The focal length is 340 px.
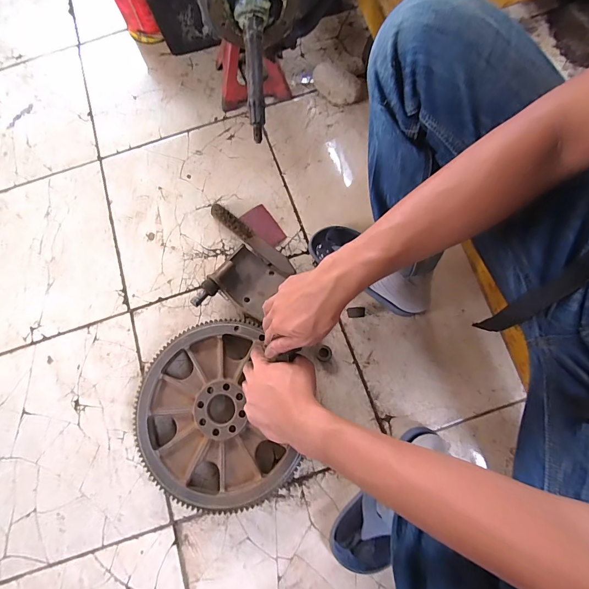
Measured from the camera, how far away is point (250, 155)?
2.626ft

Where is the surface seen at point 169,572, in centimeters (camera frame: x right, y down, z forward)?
(-21.8, 47.8, 58.8)

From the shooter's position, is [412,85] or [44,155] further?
[44,155]

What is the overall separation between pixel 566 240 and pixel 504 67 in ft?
0.61

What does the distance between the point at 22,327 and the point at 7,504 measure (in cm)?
33.1

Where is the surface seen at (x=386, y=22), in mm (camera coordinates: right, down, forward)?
(93, -276, 342)

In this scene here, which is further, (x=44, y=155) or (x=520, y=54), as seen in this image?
(x=44, y=155)

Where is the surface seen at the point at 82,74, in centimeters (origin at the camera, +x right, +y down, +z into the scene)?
(-57.0, -59.3, 86.9)

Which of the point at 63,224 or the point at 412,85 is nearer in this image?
the point at 412,85

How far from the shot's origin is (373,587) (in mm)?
578

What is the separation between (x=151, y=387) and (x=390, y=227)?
0.52 meters

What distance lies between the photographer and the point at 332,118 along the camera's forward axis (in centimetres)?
81.5

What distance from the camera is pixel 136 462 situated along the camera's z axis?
627 mm

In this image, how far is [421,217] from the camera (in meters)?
0.32

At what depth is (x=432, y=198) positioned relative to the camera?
31.2 centimetres

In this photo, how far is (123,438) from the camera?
638mm

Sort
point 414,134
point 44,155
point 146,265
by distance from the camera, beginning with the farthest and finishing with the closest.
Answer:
point 44,155 > point 146,265 > point 414,134

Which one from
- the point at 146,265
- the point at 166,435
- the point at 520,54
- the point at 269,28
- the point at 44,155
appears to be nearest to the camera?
the point at 520,54

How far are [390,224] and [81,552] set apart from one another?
0.75 metres

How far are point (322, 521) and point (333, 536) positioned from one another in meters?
0.04

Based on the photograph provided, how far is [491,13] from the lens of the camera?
31.4cm

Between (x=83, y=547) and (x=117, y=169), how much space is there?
30.60 inches

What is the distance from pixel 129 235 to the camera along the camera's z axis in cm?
75.0
